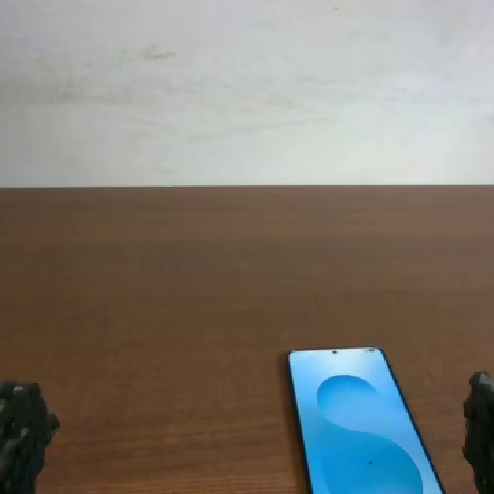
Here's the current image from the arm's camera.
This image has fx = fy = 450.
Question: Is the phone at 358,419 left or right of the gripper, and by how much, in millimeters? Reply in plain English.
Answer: I'd say 65 mm to the right.

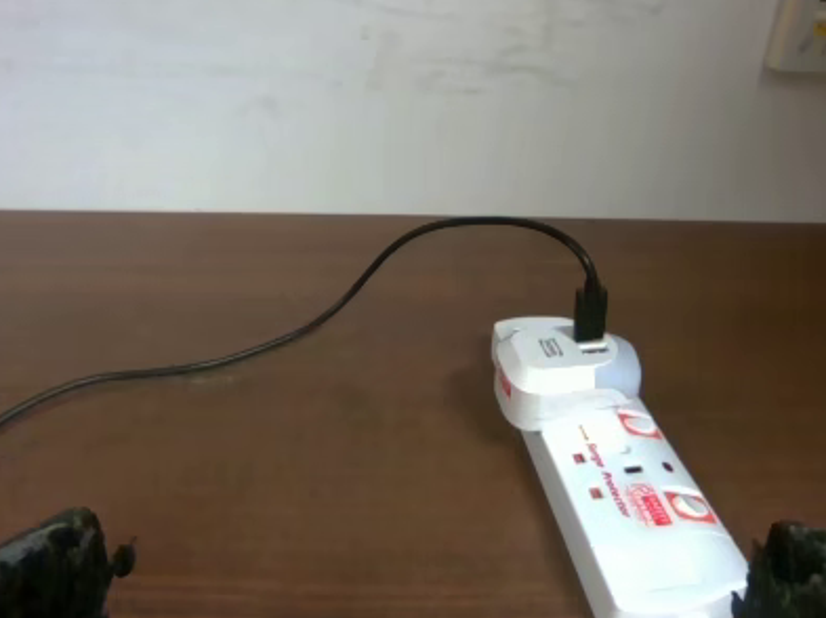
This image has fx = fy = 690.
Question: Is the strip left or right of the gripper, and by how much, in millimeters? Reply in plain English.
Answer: I'd say 81 mm to the right.

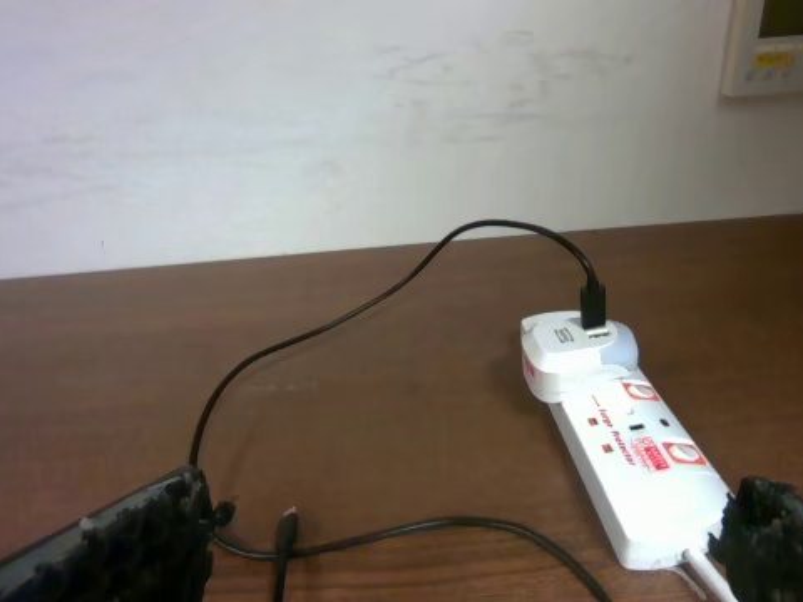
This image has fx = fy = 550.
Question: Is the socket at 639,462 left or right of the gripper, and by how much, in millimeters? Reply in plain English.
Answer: I'd say 87 mm to the right.

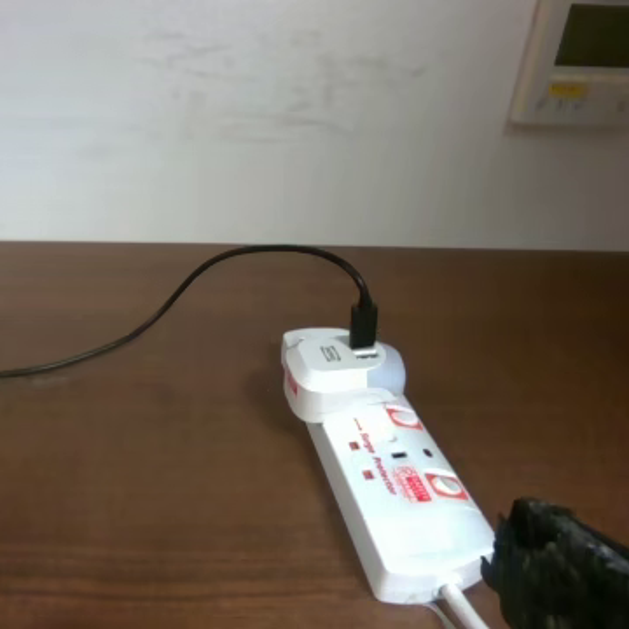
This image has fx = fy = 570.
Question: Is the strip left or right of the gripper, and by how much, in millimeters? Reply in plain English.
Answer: I'd say 82 mm to the right.

